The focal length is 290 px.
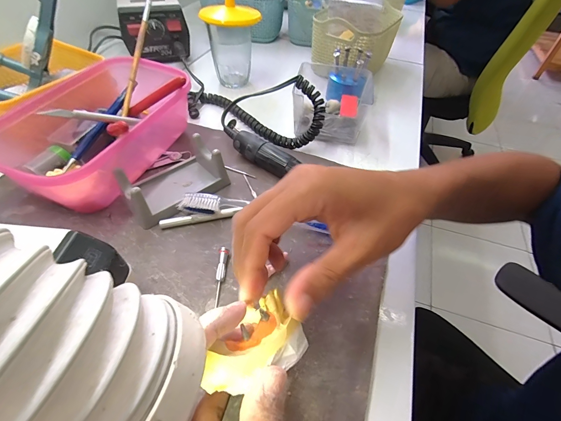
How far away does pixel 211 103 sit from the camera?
43.2 centimetres

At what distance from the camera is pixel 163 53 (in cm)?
50.1

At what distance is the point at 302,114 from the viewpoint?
360 mm

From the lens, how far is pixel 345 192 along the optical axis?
166 mm

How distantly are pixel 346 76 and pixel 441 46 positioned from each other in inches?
39.71

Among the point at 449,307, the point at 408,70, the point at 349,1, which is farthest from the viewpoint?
the point at 449,307

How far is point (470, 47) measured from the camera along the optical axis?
3.566ft

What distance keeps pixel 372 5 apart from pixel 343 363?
0.470 m

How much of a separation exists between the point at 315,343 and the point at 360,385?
3.9 cm

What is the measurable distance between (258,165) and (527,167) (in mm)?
278

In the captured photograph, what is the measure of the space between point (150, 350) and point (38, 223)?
25.0cm

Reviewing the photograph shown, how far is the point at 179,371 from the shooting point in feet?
0.331

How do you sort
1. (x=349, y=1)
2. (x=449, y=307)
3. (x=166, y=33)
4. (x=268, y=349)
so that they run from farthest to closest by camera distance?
(x=449, y=307)
(x=166, y=33)
(x=349, y=1)
(x=268, y=349)

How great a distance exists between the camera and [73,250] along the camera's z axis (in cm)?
18.3

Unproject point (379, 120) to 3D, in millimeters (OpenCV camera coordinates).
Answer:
(146, -131, 426)

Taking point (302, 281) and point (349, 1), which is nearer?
point (302, 281)

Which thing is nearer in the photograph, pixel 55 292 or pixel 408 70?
pixel 55 292

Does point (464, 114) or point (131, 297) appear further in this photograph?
point (464, 114)

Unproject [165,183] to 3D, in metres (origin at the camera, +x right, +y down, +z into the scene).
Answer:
(-0.120, -0.028, 0.309)

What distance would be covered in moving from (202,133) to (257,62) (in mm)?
229

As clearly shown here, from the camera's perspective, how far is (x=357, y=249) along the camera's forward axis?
0.167 metres

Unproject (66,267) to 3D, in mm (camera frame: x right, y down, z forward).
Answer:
(-72, 19, 101)

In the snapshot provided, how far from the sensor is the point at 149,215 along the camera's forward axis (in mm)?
272
